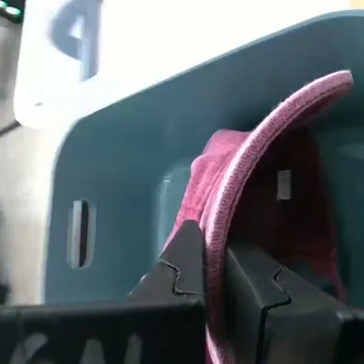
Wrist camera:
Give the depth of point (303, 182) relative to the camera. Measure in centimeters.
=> 13.6 cm.
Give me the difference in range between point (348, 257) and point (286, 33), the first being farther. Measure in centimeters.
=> 6.5 cm.
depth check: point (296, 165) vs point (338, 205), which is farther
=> Point (338, 205).
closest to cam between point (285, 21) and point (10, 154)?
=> Point (285, 21).
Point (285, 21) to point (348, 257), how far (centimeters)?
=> 21.2 cm.
